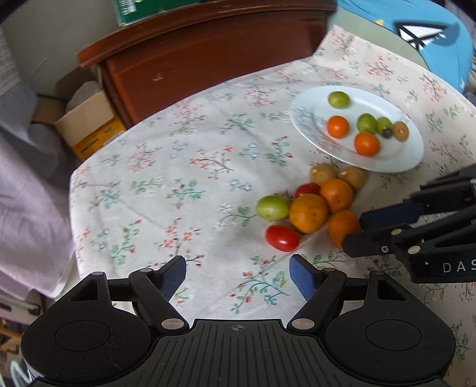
Input: will need to grip the small red tomato seen at (283, 238), how wide is it
Use inches. Leave out the unit.
Output: 0.8
Input: Depth to the floral cloth seen at (181, 184), please. Use inches. Leave out the unit.
Output: 9.8
Input: In the real world, how long is the small red tomato seen at (283, 238)? Use inches. Leave out the unit.
Output: 1.2
Input: I want to know how far the white plate seen at (311, 110) is from the camera. Use inches. Leave out the unit.
Output: 11.5
Input: From this vantage point, how far off is the small red tomato seen at (283, 238)? Use inches. Leave out the unit.
Output: 7.2
